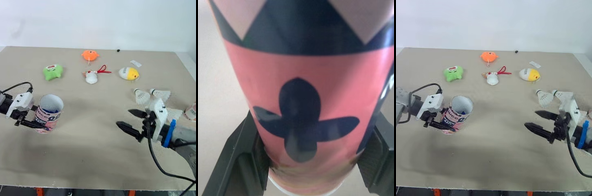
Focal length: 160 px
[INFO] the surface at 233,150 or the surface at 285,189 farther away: The surface at 285,189.
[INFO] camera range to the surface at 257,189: 6.6 cm.
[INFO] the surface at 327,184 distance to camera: 7.2 cm.
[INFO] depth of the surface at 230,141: 6.3 cm.
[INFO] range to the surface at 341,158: 6.0 cm.
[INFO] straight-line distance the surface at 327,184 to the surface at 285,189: 2.3 cm.
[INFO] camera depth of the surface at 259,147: 6.3 cm.
